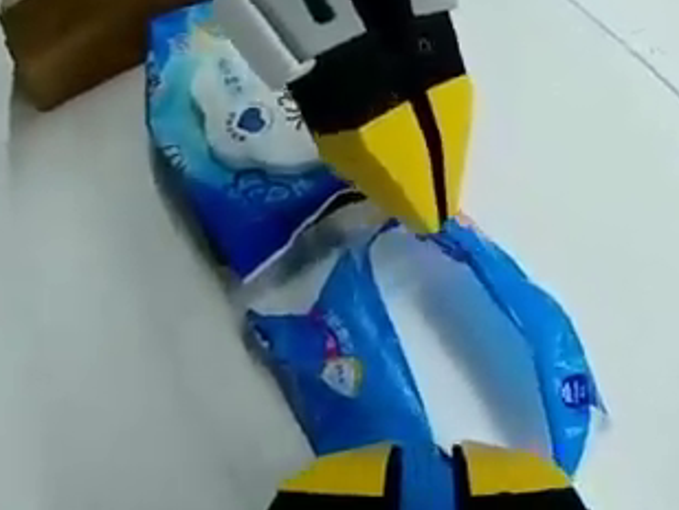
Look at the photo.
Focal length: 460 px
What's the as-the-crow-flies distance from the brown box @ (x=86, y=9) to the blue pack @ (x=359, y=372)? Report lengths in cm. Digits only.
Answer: 28.0
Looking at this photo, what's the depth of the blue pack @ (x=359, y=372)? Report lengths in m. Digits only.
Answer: 0.149
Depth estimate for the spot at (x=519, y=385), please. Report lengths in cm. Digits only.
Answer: 19.0
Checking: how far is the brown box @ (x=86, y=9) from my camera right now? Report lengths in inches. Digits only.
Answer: 9.5
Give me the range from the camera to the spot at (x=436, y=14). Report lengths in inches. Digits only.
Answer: 4.9
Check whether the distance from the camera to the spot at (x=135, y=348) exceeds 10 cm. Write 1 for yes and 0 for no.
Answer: 1
